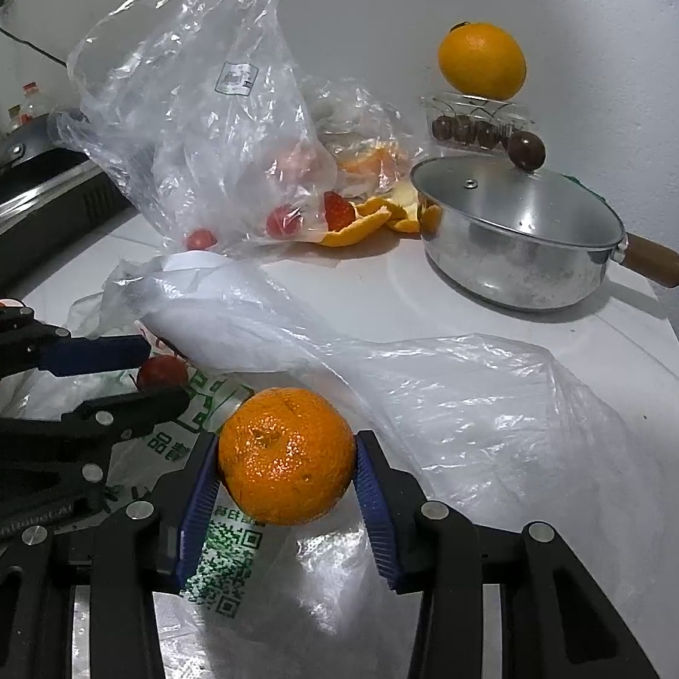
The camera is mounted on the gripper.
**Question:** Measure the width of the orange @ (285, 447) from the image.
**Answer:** About 4.1cm

